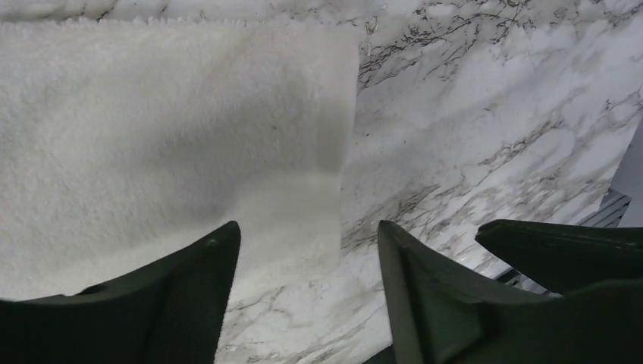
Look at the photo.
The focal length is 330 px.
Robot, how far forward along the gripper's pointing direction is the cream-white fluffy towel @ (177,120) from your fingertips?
2.9 cm
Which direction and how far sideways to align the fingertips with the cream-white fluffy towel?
5.4 cm to the left
